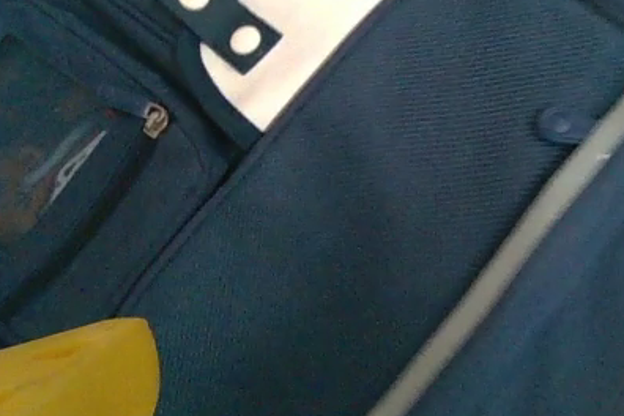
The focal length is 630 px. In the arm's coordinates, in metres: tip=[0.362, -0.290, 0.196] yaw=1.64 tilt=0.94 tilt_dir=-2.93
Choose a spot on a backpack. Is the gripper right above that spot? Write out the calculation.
Backpack: at (378, 221)
Spot straight below the gripper: (484, 399)
Gap right in the image ≈ -0.036 m
Gap up in the image ≈ 0.062 m
Image right, in the arm's axes = (cos(yaw), sin(yaw)) = (cos(1.64), sin(1.64)) = (-0.069, 0.998)
Image up, in the arm's axes = (-sin(yaw), cos(yaw)) = (-0.998, -0.069)
Move = gap right * image right + gap up * image up = -0.036 * (-0.069, 0.998) + 0.062 * (-0.998, -0.069) = (-0.059, -0.040) m
Goal = tip + move = (0.362, -0.290) + (-0.059, -0.040) = (0.303, -0.330) m
Length of the move = sqrt((-0.059)^2 + (-0.040)^2) = 0.071 m
Lined up (within 0.02 m)? 0.071 >= 0.02, so no
